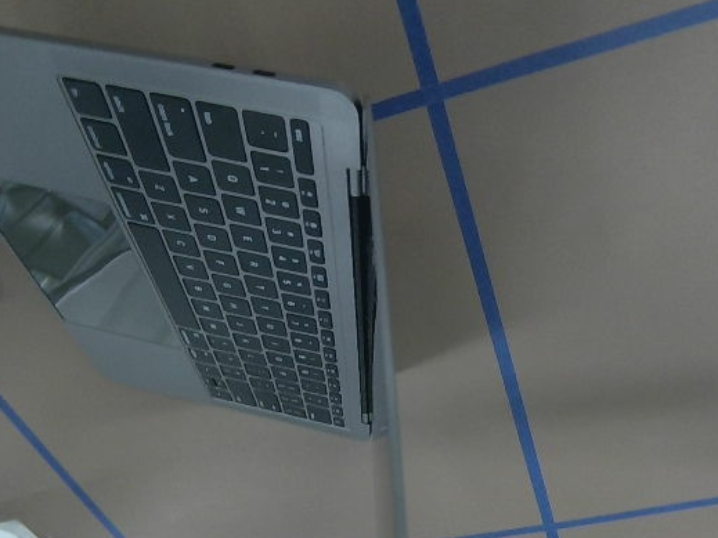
(1) how far away is point (468, 115) from the camera in this shot
Solution: 0.366 meters
(2) Is point (574, 199) or point (300, 90) the nearer one?
Solution: Point (300, 90)
(3) Which of these is closer to the viewer: point (184, 338) or point (273, 170)?
Solution: Point (273, 170)
(4) i need the depth for point (195, 358)
Solution: 0.434 meters
